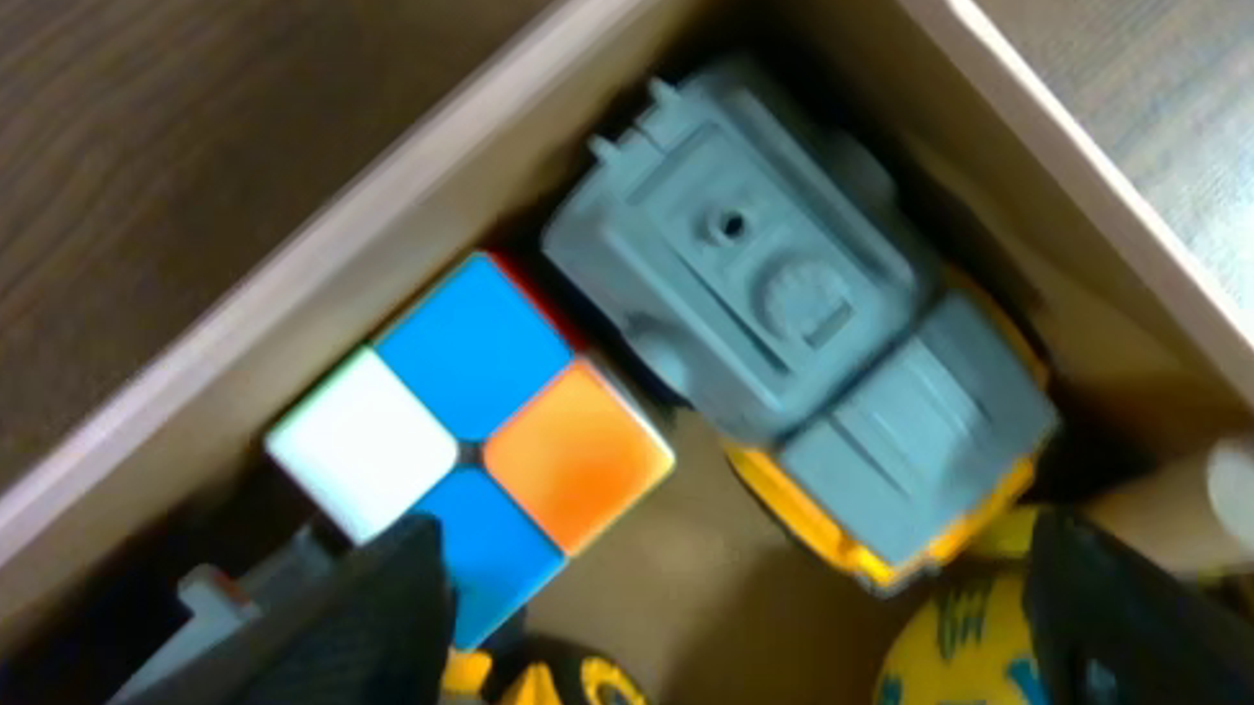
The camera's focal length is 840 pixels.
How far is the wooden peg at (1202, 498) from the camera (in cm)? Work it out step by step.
Real size ≈ 1.6 cm
Edge pixels: (1183, 458), (1237, 572)
Apparent size = √((1237 - 1183)² + (572 - 458)²) = 126 px
Depth = focal length · real size / apparent size = 840 · 1.6 / 126 = 10.7 cm
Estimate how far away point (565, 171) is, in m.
0.148
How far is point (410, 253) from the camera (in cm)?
11.8
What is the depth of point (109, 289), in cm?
18.7
